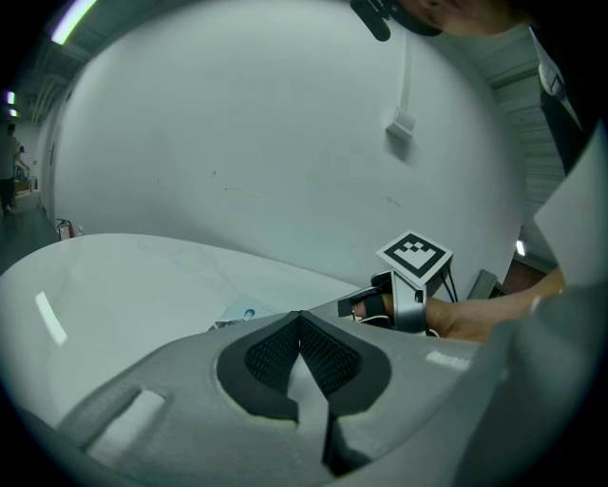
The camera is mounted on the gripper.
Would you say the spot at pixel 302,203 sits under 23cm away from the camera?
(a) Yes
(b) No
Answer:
b
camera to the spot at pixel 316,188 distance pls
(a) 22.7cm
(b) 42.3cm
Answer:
b
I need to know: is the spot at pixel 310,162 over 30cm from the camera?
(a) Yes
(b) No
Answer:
a
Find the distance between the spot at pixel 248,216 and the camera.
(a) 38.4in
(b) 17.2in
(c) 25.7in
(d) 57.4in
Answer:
b
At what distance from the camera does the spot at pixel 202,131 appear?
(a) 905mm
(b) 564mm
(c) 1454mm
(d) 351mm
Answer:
d
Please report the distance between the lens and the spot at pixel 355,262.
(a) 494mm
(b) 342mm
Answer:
a
